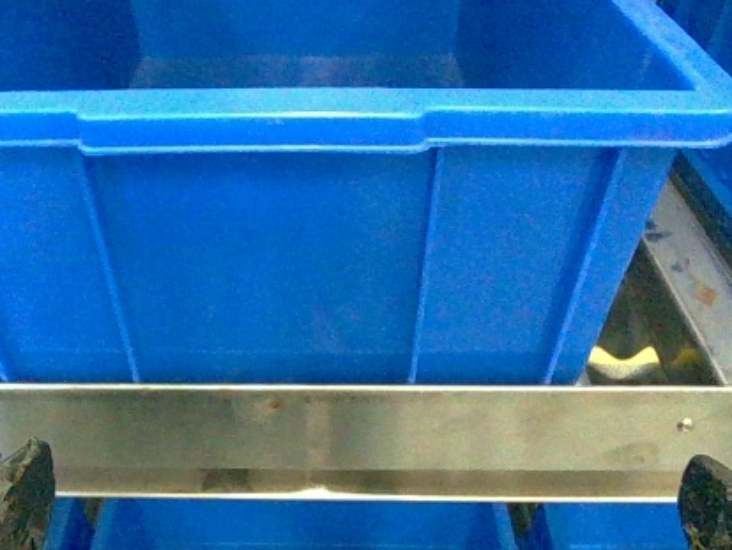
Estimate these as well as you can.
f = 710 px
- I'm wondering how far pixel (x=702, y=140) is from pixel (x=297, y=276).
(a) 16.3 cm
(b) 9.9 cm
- (a)
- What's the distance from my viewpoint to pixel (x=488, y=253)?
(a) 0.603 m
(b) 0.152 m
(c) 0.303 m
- (c)
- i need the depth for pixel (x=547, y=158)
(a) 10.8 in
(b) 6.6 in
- (a)
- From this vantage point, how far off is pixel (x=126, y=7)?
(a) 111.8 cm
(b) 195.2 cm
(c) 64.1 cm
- (c)
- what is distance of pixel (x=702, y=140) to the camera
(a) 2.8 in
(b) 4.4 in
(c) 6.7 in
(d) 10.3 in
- (d)
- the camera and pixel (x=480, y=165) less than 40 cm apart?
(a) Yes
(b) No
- (a)
